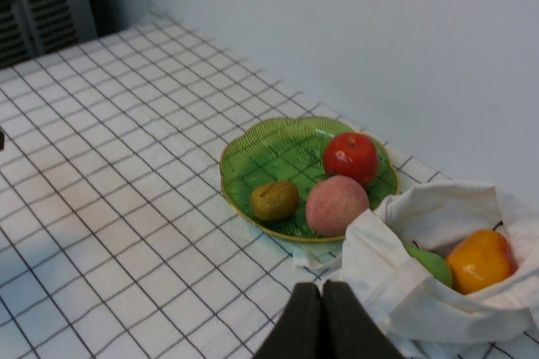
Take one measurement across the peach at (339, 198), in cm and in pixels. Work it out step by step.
True size ~ 8.0 cm
Edge pixels: (311, 228), (355, 182)
Size in pixels = sqrt((355 - 311)**2 + (228 - 182)**2) = 64 px
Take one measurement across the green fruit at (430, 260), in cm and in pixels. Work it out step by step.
True size ~ 5.6 cm
Edge pixels: (412, 244), (452, 280)
Size in pixels = sqrt((452 - 412)**2 + (280 - 244)**2) = 54 px
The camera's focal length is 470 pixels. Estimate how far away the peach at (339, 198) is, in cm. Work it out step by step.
Depth = focal length * true size / size in pixels = 470 * 8.0 / 64 = 58.8 cm
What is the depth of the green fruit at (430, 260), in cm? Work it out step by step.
Depth = focal length * true size / size in pixels = 470 * 5.6 / 54 = 48.7 cm
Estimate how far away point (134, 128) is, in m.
0.75
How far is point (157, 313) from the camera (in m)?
0.52
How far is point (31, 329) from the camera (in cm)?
49.6
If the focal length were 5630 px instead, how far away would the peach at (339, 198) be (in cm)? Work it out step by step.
Depth = focal length * true size / size in pixels = 5630 * 8.0 / 64 = 703.8 cm
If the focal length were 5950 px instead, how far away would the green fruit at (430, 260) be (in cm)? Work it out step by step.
Depth = focal length * true size / size in pixels = 5950 * 5.6 / 54 = 617.0 cm
